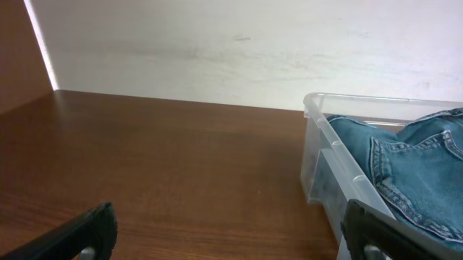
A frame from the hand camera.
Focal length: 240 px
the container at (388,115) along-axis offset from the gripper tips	24.8cm
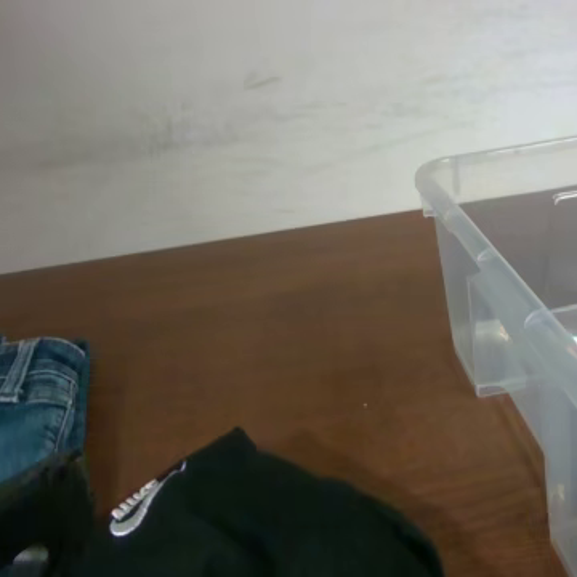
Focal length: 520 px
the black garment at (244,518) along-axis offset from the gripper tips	9.6cm
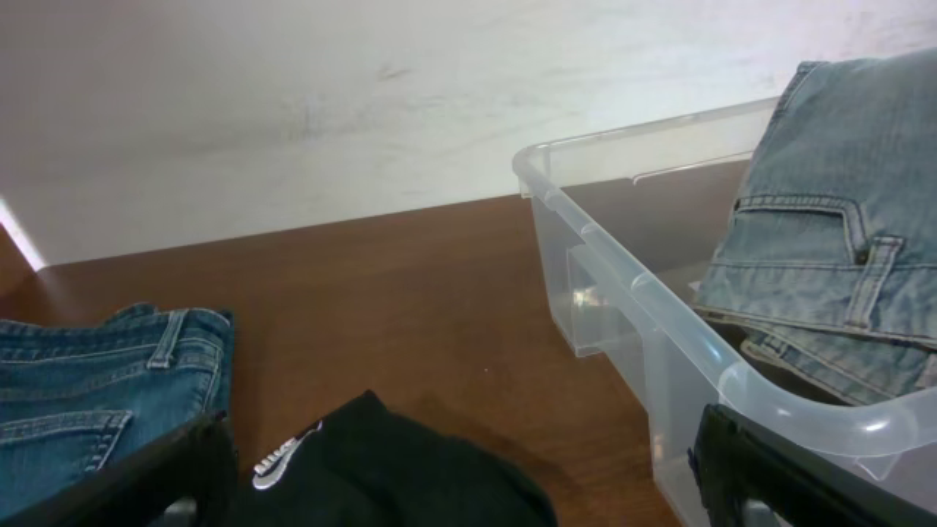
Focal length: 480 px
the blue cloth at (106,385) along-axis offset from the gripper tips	18.8cm
